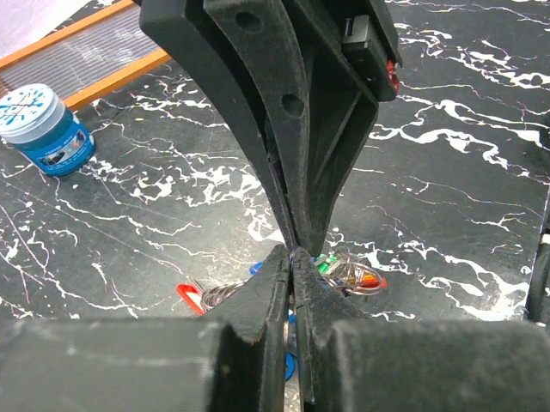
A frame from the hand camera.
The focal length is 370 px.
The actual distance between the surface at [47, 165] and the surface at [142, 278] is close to 6.9 inches.
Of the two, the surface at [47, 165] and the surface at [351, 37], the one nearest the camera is the surface at [351, 37].
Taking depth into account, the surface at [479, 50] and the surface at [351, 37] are 13.6 inches apart.
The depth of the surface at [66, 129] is 14.9 inches.
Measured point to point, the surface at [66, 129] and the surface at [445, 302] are 14.9 inches apart.
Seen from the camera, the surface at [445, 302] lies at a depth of 10.0 inches.
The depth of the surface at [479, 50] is 15.5 inches.
